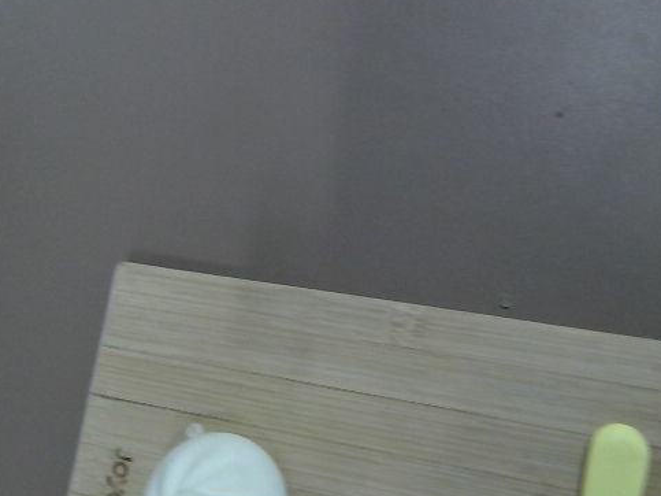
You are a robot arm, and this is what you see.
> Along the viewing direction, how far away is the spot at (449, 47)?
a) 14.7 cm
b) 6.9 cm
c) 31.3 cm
c)
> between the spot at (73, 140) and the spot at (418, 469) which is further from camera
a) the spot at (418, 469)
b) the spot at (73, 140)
b)
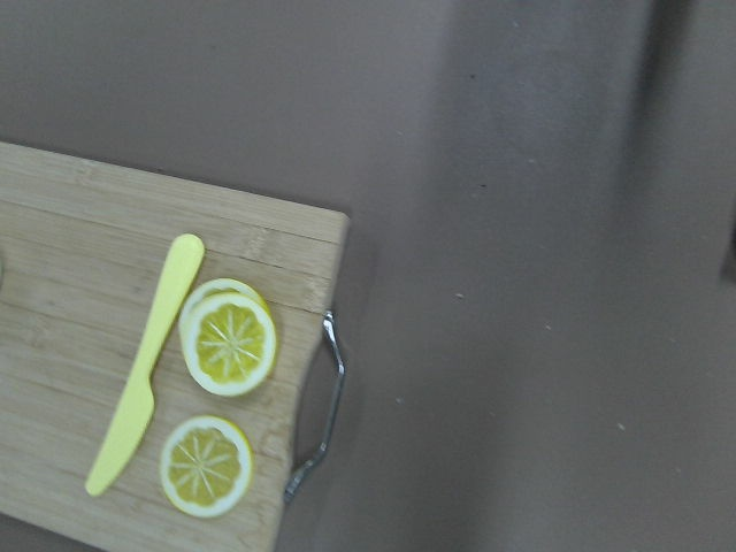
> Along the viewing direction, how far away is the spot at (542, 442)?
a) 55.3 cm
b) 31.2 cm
b)
